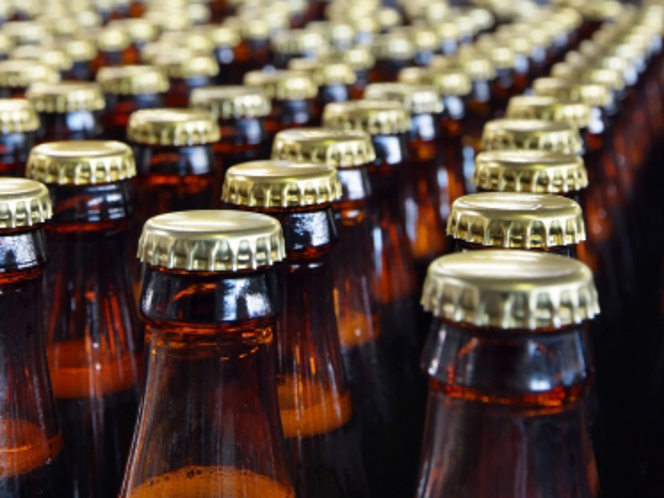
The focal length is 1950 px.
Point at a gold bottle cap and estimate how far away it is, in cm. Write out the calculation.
Pixel: (511, 290)
Edges: (424, 287), (595, 294)
Apparent span = √((595 - 424)² + (294 - 287)²) = 171 px
Real span ≈ 3.1 cm
Distance from the camera = focal length · real span / apparent span = 1950 · 3.1 / 171 = 35.4 cm
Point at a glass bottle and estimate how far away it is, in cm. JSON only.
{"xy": [315, 383], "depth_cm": 44.9}
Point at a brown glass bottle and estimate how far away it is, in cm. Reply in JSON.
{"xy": [91, 322], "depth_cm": 47.9}
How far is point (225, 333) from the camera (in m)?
0.397
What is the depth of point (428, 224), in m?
0.578
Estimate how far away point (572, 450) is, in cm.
36.8
